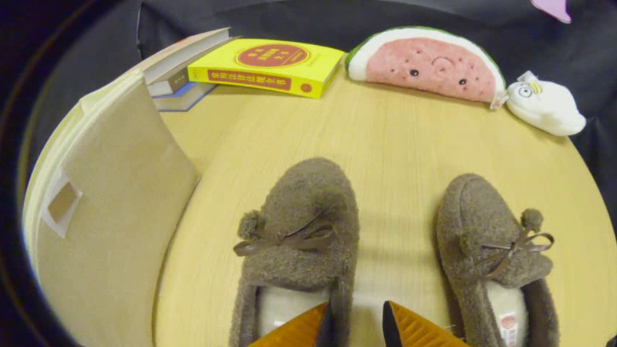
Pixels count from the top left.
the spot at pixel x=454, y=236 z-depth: 15.1 centimeters
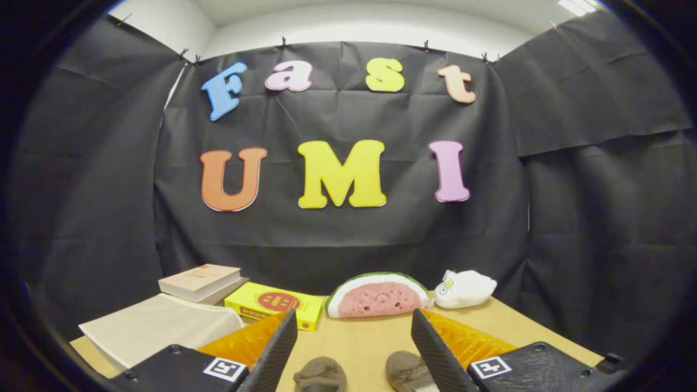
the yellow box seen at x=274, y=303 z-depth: 57.0 centimeters
